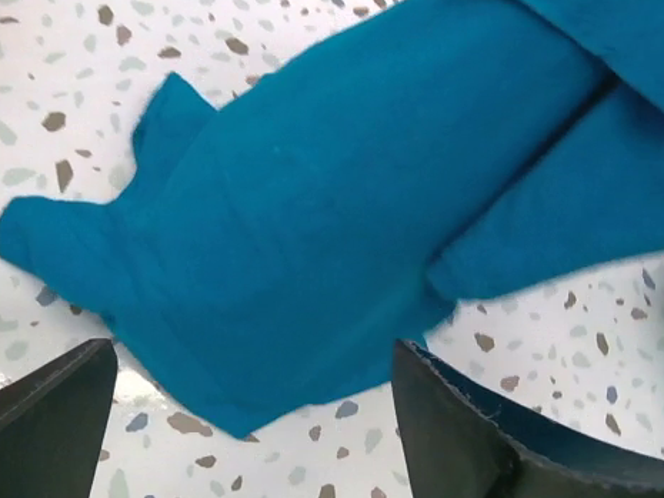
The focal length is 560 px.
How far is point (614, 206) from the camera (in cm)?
25.7
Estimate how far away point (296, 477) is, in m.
0.379
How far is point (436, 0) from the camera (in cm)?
26.5
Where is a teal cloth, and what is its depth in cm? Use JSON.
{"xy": [303, 226], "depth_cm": 30.3}
